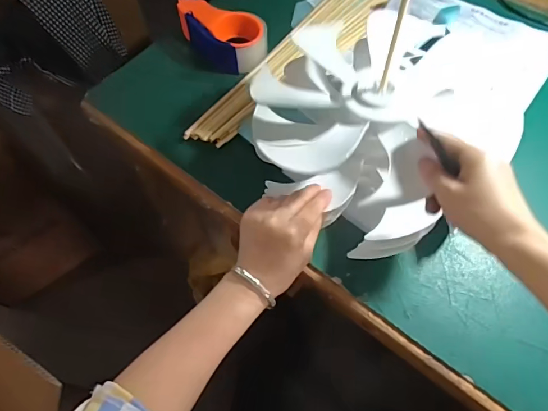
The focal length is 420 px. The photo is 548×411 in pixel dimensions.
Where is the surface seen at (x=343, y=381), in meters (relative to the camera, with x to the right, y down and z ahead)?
(0.091, 0.230, 0.559)

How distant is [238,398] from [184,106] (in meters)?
0.43

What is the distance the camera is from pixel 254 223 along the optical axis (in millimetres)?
399

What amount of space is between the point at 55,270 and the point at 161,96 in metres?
0.97

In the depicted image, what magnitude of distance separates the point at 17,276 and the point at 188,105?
948mm

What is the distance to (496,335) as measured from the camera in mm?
456

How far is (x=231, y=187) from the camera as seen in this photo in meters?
0.57

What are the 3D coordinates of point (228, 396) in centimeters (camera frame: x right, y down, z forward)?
(-5.7, 23.9, 53.4)

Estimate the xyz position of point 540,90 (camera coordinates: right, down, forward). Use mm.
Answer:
(394, -170, 614)

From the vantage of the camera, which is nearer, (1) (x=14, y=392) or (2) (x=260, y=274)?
(2) (x=260, y=274)

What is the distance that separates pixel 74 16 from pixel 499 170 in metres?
0.81

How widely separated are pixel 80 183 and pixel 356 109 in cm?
108.7

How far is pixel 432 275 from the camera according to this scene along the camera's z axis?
0.49 meters

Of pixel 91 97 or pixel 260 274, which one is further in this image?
pixel 91 97

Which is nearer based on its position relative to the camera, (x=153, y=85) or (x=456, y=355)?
(x=456, y=355)

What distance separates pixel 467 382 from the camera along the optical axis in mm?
444

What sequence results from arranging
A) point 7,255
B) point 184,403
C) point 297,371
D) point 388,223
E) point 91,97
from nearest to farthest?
point 184,403, point 388,223, point 297,371, point 91,97, point 7,255

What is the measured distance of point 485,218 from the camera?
0.31 meters

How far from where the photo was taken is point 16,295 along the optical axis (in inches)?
51.53

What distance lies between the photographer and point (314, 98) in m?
0.46

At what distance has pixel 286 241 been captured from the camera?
1.257ft

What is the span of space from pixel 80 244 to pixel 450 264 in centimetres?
125.4

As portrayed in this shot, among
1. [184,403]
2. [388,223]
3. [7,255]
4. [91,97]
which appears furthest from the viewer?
[7,255]
